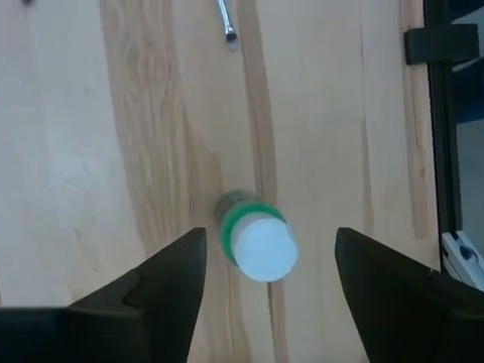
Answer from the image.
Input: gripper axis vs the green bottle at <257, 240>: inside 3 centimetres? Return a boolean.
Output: true
